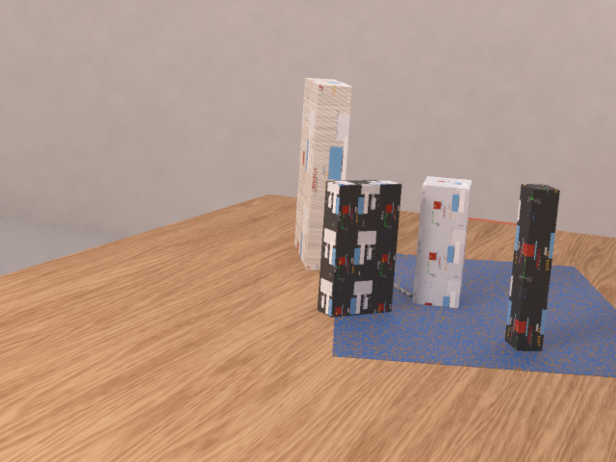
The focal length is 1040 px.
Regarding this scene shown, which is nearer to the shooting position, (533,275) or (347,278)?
(533,275)

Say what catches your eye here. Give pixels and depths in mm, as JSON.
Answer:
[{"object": "box", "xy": [441, 242], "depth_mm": 1447}]

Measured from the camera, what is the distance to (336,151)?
1.598 metres

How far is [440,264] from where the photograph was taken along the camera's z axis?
145.2cm

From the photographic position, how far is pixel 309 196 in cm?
163.0

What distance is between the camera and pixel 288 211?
216.1 centimetres

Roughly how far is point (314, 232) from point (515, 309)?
0.428 m

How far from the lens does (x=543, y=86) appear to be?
15.151ft

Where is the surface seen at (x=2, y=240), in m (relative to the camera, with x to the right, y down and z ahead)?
(-1.652, 0.049, 5.601)

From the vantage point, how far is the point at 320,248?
5.331 ft

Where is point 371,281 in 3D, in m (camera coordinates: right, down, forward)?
(0.085, 0.068, 1.390)

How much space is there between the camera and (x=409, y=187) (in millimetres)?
4987

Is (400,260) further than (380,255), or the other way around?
(400,260)

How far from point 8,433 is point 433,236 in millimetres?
706

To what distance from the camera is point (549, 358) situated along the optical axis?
4.113ft

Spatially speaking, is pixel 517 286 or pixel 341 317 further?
pixel 341 317

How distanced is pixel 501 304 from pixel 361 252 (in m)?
0.256

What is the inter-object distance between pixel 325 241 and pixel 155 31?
4402 mm
